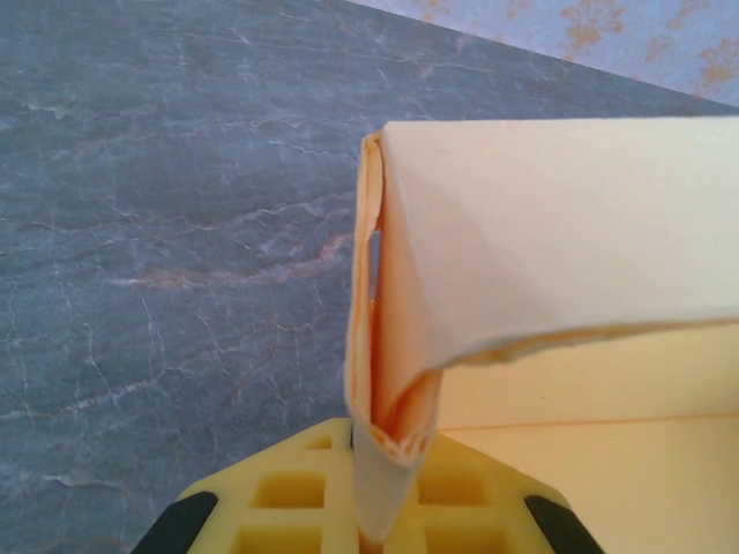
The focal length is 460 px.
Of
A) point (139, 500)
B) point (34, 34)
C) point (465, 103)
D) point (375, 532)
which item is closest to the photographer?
point (375, 532)

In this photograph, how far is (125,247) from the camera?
0.204 meters

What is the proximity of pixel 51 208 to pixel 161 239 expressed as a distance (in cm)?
5.1

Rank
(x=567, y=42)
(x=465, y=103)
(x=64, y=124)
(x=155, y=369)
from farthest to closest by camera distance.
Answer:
1. (x=567, y=42)
2. (x=465, y=103)
3. (x=64, y=124)
4. (x=155, y=369)

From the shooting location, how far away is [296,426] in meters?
0.177

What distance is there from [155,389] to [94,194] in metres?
0.106

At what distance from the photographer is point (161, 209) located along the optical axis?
221 mm

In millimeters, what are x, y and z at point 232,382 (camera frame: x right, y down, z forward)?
(-52, 42, 181)

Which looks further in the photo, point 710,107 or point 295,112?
point 710,107

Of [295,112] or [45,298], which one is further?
[295,112]

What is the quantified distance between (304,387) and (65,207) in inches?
5.50

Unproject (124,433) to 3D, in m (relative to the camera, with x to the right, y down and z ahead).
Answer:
(-0.086, 0.056, 0.162)

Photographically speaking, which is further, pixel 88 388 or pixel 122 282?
pixel 122 282

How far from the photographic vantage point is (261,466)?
71 millimetres

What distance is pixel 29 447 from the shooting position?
0.500 feet

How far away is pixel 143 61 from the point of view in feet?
0.920

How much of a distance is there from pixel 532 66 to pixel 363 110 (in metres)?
0.196

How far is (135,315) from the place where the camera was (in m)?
0.188

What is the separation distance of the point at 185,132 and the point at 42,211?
85 millimetres

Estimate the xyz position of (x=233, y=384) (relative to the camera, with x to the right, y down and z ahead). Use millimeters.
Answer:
(-52, 43, 181)

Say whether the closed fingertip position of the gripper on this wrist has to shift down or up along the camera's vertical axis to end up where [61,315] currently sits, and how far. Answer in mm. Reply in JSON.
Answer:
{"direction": "up", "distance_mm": 20}

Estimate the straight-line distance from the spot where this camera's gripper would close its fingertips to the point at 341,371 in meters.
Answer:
0.101

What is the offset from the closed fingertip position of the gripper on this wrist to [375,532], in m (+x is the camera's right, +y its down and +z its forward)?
(0.000, -0.002, -0.035)

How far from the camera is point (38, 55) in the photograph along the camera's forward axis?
26.1 cm

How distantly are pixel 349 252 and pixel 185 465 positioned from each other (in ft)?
0.399

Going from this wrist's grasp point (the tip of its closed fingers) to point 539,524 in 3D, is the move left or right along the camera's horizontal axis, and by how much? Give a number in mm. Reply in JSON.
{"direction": "right", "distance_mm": 21}

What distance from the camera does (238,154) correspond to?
254 mm
